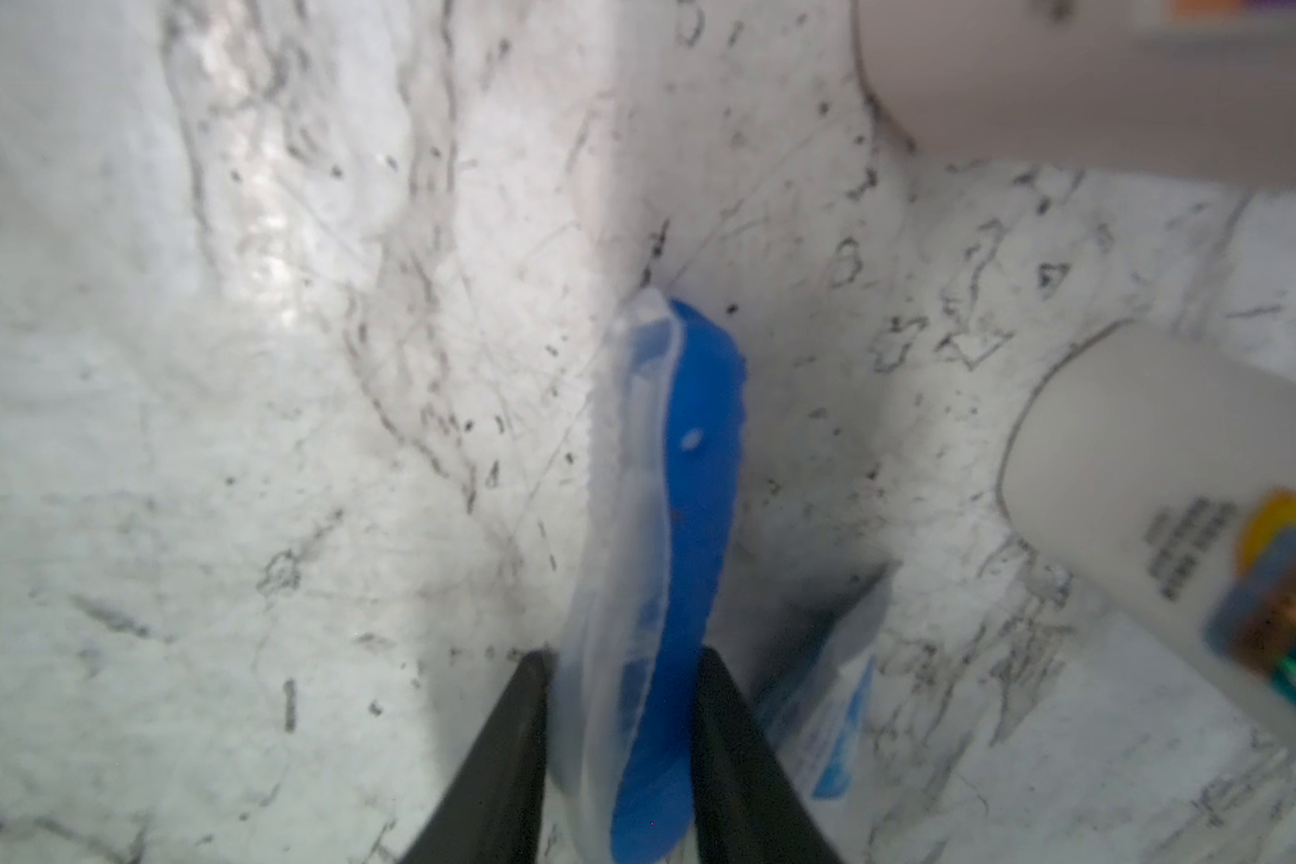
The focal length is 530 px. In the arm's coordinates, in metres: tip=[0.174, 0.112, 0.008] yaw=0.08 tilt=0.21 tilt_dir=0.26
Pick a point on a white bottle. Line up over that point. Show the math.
White bottle: pixel (1205, 485)
Going straight down, the gripper lands at: (621, 684)
Error right in the image ≈ 0.075 m
Error up in the image ≈ 0.044 m
Image right, in the arm's axes = (cos(yaw), sin(yaw)) = (cos(0.08), sin(0.08)) = (0.997, 0.080)
Image up, in the arm's axes = (-sin(yaw), cos(yaw)) = (-0.080, 0.997)
Move = error right × image right + error up × image up = 0.075 × (0.997, 0.080) + 0.044 × (-0.080, 0.997) = (0.071, 0.050) m
New position = tip + move = (0.174, 0.112) + (0.071, 0.050) = (0.245, 0.162) m
Distance to move = √(0.071² + 0.050²) = 0.087 m
Lined up already (within 0.02 m)? 0.087 ≥ 0.02, so no
